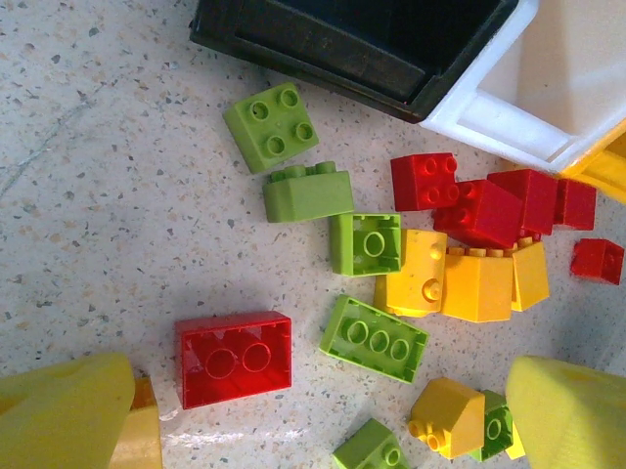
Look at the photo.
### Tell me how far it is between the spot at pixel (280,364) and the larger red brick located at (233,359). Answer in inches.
0.9 inches

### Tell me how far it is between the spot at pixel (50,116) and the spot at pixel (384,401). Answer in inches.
8.8 inches

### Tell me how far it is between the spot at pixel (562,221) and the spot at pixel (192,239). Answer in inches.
9.4 inches

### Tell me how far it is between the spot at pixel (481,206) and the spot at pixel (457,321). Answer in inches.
3.3 inches

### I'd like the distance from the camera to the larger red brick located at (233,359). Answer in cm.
16.2 centimeters

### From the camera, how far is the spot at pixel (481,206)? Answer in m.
0.219 meters

